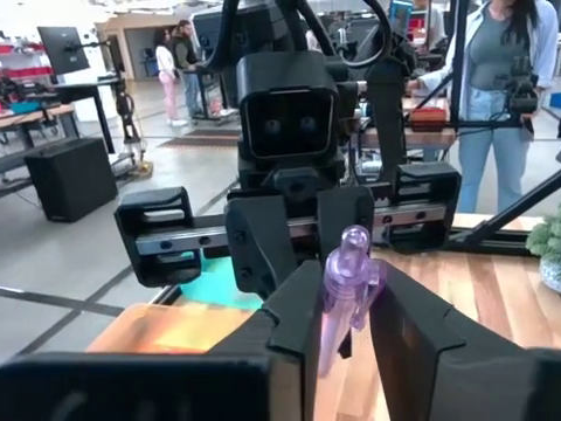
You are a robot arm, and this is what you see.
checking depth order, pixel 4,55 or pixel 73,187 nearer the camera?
Should be pixel 73,187.
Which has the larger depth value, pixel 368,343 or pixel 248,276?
Pixel 368,343.
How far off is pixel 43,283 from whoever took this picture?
I'd estimate 2.55 m.
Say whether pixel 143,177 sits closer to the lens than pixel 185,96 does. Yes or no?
Yes.
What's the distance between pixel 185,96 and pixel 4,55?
Around 2.41 m, point to point.
